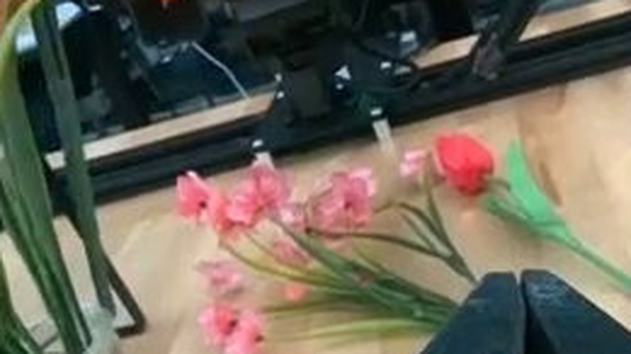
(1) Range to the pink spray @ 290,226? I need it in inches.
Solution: 19.4 in
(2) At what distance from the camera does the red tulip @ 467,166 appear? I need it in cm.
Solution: 51.8 cm
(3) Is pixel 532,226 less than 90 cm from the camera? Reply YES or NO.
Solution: YES
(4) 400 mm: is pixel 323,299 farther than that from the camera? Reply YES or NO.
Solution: YES
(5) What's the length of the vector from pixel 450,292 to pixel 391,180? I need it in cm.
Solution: 16.6 cm
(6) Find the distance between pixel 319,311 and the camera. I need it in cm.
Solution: 47.6 cm
